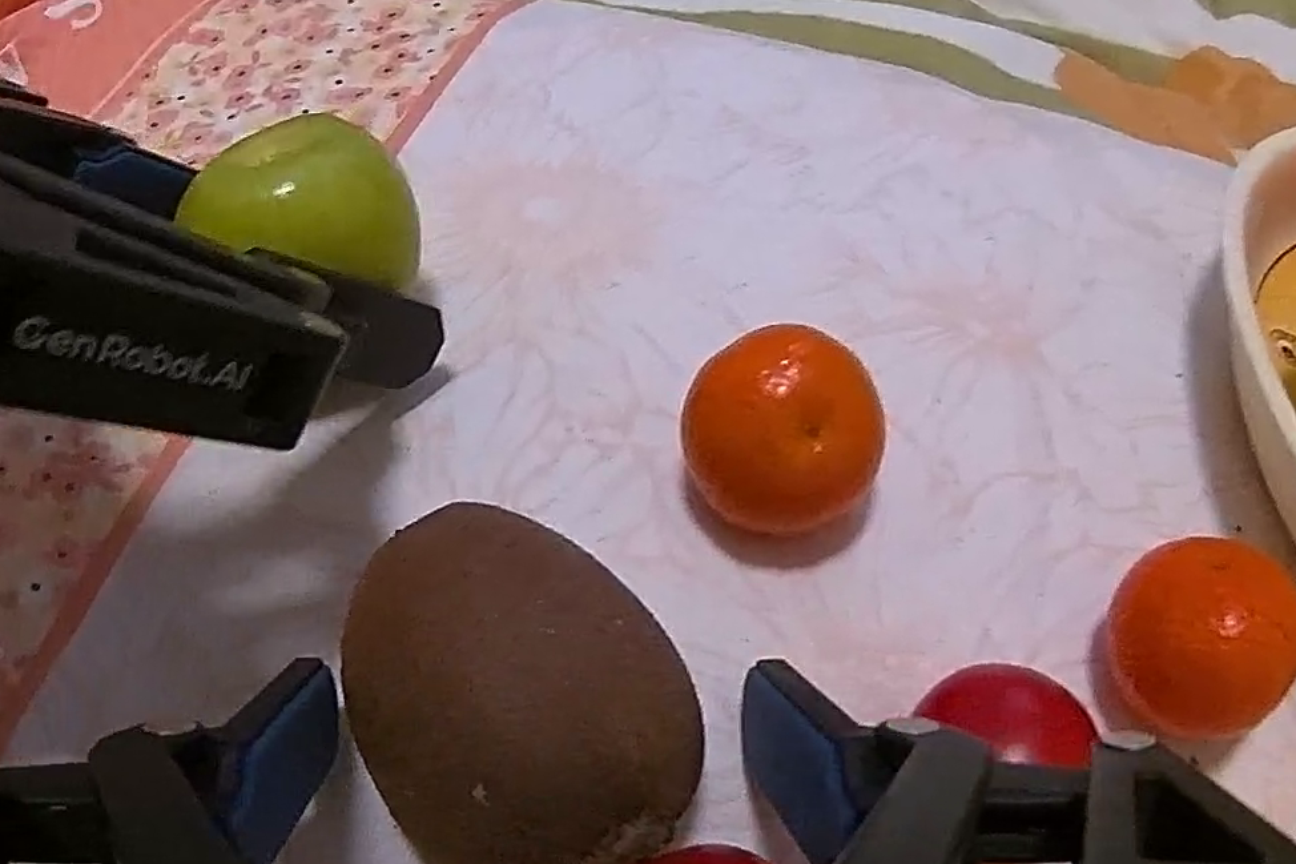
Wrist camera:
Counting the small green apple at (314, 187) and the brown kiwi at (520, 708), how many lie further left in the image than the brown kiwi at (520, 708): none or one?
one
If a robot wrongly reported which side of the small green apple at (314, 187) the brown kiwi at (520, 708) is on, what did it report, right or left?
left
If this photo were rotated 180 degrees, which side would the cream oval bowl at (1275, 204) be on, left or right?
left
